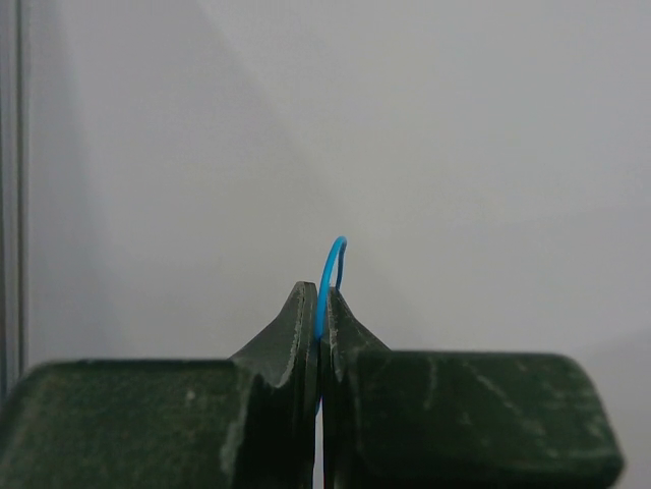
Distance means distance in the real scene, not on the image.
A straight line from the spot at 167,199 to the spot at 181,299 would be 13.7 centimetres long.
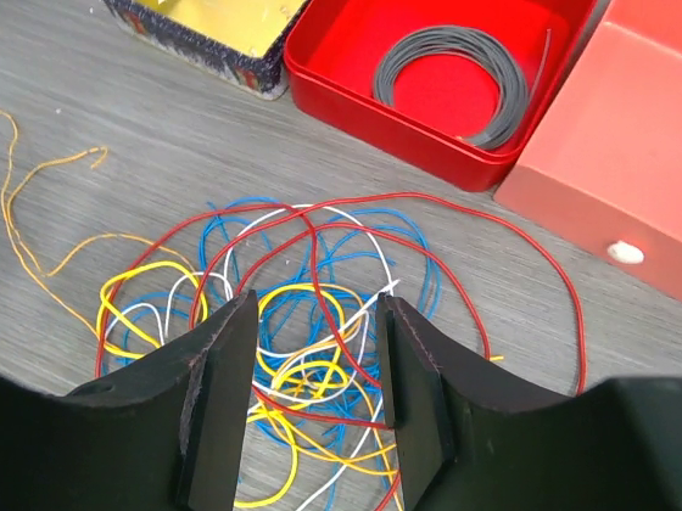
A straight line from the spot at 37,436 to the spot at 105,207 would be 36.7 centimetres long.
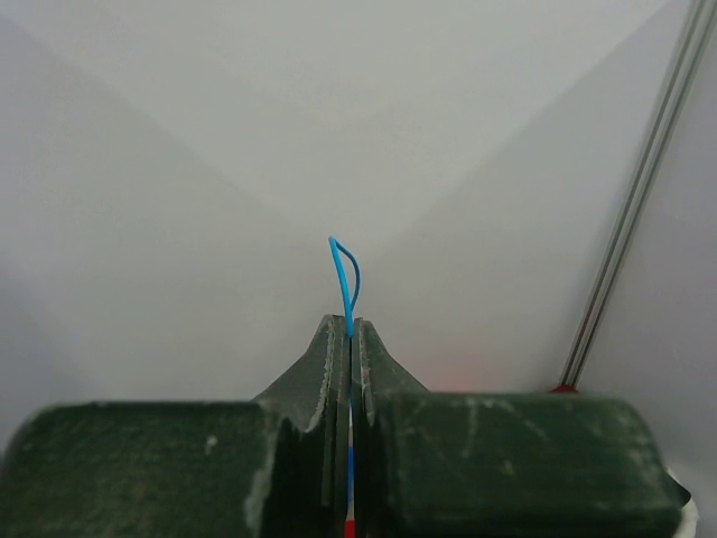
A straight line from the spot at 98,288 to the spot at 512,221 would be 72.4 centimetres long.
